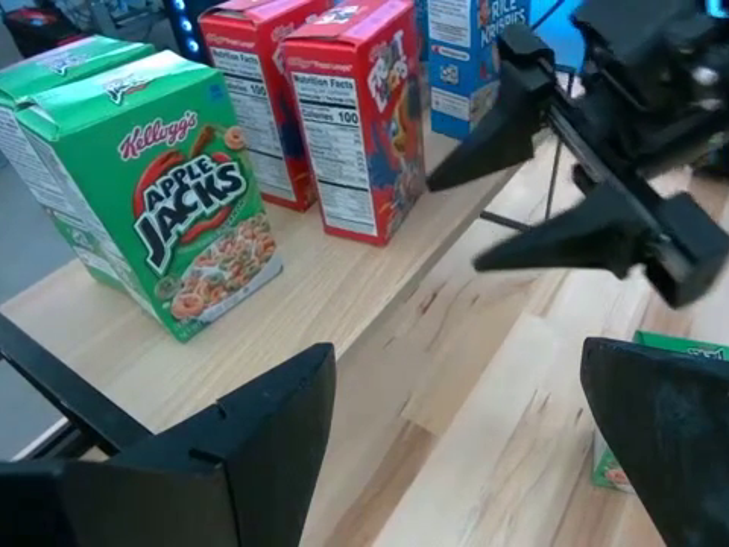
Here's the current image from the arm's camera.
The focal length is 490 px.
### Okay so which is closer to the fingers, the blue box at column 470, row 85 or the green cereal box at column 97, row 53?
In the comparison of the blue box at column 470, row 85 and the green cereal box at column 97, row 53, the gripper's nearest is the green cereal box.

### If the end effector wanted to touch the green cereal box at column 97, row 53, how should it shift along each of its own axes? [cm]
The fingertips will meet the green cereal box at column 97, row 53 after a gripper-frame move of 16 cm left, 8 cm up and 16 cm forward.

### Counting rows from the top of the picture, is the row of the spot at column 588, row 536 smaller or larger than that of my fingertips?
The row number is larger for the spot at column 588, row 536.

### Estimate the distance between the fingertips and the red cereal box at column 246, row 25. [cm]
Distance from the claw tips to the red cereal box at column 246, row 25 is estimated at 23 cm.

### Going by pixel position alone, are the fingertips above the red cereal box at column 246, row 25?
No.

